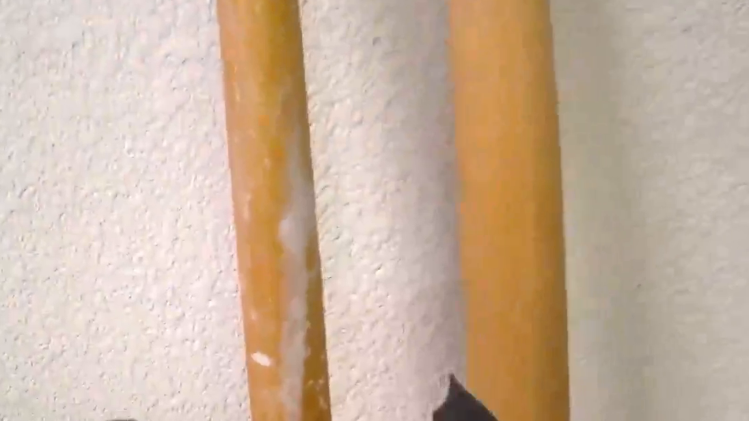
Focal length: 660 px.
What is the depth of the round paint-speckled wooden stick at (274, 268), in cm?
17.3
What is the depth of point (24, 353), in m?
0.30
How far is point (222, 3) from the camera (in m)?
0.18
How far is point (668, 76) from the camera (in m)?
0.23
